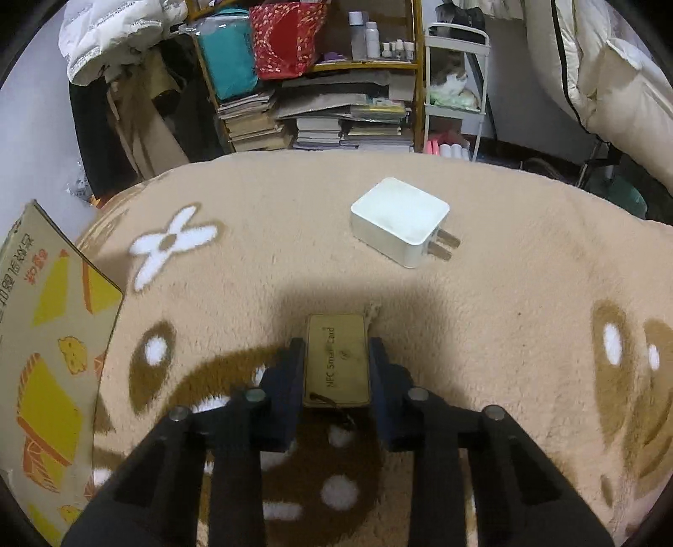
Depth reading at the white plug charger located at (400, 221)?
Answer:
5.6in.
Let me know the depth of the tan NFC smart card located at (337, 362).
Answer:
4.3in.
Determine whether the patterned beige blanket located at (526, 295) is positioned farther from the camera than the surface at (539, 211). Return a boolean.
Answer:
False
Determine whether the surface at (133, 370) or the surface at (435, 187) is closer to the camera.
Answer:
The surface at (133, 370).
is the surface at (506, 181) behind the surface at (345, 466) depth-wise
Return a boolean.
Answer:
True
